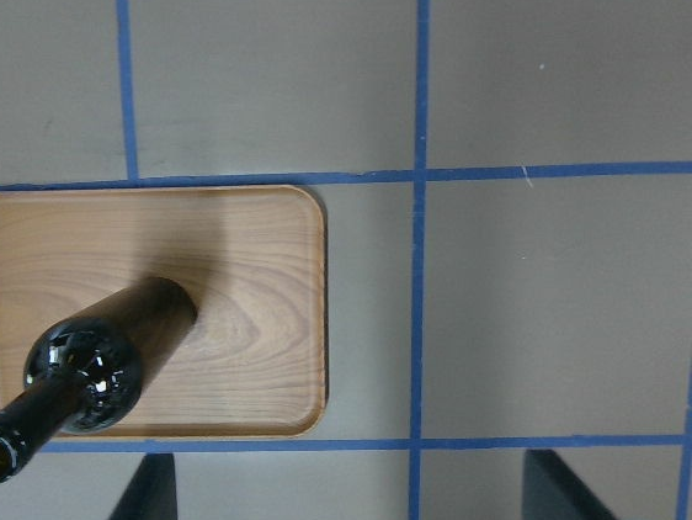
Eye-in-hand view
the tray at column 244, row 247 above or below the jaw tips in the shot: Above.
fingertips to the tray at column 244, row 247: 0.35m.
